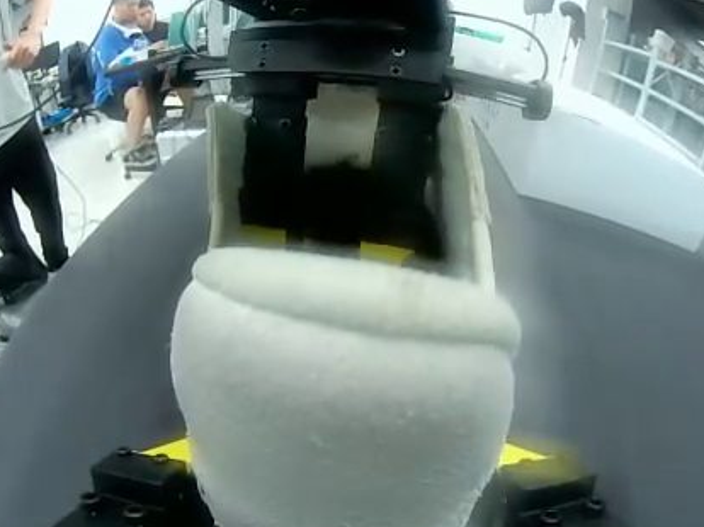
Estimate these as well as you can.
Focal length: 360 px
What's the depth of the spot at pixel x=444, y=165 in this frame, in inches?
The spot at pixel x=444, y=165 sits about 4.6 inches away.
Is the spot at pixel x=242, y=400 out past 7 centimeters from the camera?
no
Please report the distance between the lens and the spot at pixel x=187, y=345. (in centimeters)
Roughly 5.8 centimeters from the viewpoint.
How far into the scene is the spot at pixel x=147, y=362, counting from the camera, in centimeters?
I'd say 15.5 centimeters.
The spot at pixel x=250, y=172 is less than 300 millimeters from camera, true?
yes
